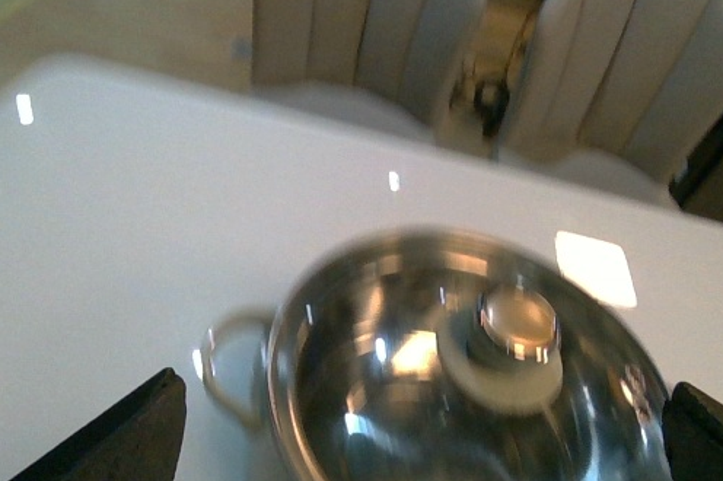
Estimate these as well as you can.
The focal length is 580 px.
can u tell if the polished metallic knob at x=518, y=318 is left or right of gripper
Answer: Right for the polished metallic knob at x=518, y=318.
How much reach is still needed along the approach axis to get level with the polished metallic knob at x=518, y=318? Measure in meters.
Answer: About 0.163 m, forward only.
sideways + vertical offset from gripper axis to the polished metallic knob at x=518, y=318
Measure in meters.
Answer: Go 0.066 m right and 0.096 m down.
